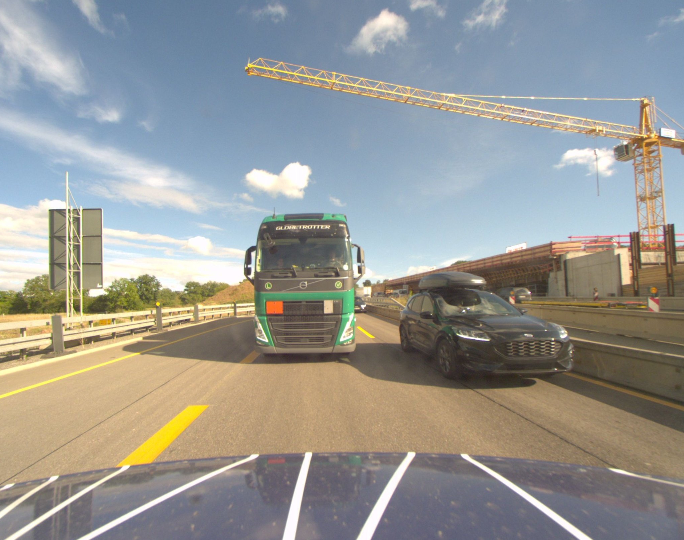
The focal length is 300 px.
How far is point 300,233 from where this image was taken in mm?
7130

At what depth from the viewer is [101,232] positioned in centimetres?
1053

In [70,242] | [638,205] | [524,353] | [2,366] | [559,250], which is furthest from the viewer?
[638,205]

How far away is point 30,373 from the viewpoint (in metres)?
6.52

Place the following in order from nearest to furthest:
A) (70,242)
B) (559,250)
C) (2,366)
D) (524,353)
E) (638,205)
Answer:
1. (524,353)
2. (2,366)
3. (70,242)
4. (559,250)
5. (638,205)

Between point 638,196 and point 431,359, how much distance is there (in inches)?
2655

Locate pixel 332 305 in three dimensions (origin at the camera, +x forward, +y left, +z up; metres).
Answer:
(7.25, 0.27, -0.87)

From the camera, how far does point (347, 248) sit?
7616mm

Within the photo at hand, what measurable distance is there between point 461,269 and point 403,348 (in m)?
45.6

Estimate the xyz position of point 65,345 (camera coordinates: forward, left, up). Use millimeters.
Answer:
(8368, 8602, -2320)

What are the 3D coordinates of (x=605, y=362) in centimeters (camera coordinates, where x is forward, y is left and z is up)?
(533, -424, -153)

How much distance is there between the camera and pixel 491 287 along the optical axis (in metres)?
45.9

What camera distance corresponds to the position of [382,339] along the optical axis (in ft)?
37.9

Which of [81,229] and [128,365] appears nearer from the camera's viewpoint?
[128,365]

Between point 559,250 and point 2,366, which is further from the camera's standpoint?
point 559,250

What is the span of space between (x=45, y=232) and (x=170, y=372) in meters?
8.52

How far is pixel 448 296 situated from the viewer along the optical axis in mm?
7613

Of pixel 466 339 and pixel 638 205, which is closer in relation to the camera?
pixel 466 339

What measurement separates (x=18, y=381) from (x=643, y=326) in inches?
636

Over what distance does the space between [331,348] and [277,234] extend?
2.98 m

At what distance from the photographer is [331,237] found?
7.60 meters

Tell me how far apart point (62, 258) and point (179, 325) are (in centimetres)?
840

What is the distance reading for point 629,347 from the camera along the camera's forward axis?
8982 mm
